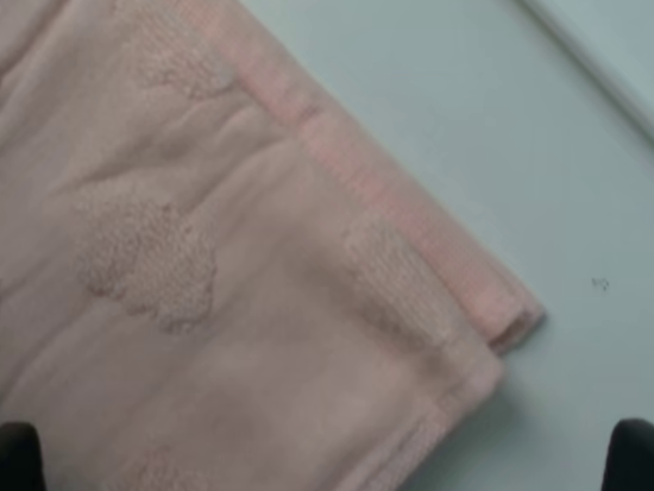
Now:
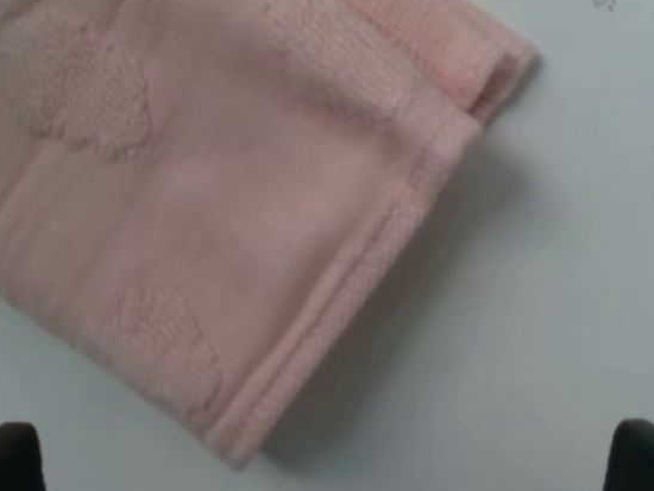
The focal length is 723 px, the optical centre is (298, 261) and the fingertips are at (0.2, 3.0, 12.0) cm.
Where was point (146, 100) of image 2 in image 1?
[212, 283]
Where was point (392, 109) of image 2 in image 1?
[442, 341]
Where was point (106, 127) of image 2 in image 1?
[168, 300]
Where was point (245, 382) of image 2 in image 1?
out of view
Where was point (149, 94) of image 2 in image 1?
[215, 278]
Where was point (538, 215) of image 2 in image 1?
[527, 446]
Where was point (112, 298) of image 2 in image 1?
[133, 467]
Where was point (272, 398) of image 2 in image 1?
out of view
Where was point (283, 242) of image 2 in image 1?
[315, 438]
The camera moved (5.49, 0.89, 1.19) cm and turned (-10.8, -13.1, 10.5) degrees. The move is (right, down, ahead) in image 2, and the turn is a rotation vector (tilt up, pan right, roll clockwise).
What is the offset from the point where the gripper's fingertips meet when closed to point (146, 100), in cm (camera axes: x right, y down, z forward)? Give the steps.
In image 1: (212, 283)
Lens distortion: small
Corrected for the turn = (212, 283) rotated by (10.8, 13.1, -10.5) degrees = (370, 146)
Shift in x = 370 − 146 = 224 px
Pixels from centre = 370 − 298 = 72 px
Depth = (focal length × move right − pixels from centre × move ahead) / shift = (723 × 5.49 − 72 × 1.19) / 224 = (3969.27 − 85.68) / 224 = 3883.59 / 224 = 17.3 cm
Right of the camera = (x − centre x) × depth / focal length = (146 − 298) × 17.3 / 723 = -3.6 cm
Down from the camera = (y − centre y) × depth / focal length = (100 − 261) × 17.3 / 723 = -3.9 cm
From the fingertips = (right, down, depth) − fingertips = (-3.6, -3.9, 17.3) − (0.2, 3.0, 12.0) = (-3.8, -6.9, 5.3) cm
Between the fingers? no
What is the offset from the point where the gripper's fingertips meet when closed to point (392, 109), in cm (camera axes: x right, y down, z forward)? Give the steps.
In image 1: (442, 341)
Lens distortion: small
Corrected for the turn = (442, 341) rotated by (10.8, 13.1, -10.5) degrees = (626, 159)
Shift in x = 626 − 392 = 234 px
Pixels from centre = 626 − 298 = 328 px
Depth = (focal length × move right − pixels from centre × move ahead) / shift = (723 × 5.49 − 328 × 1.19) / 234 = (3969.27 − 390.32) / 234 = 3578.95 / 234 = 15.3 cm
Right of the camera = (x − centre x) × depth / focal length = (392 − 298) × 15.3 / 723 = 2.0 cm
Down from the camera = (y − centre y) × depth / focal length = (109 − 261) × 15.3 / 723 = -3.2 cm
From the fingertips = (right, down, depth) − fingertips = (2.0, -3.2, 15.3) − (0.2, 3.0, 12.0) = (1.8, -6.2, 3.3) cm
Between the fingers? no
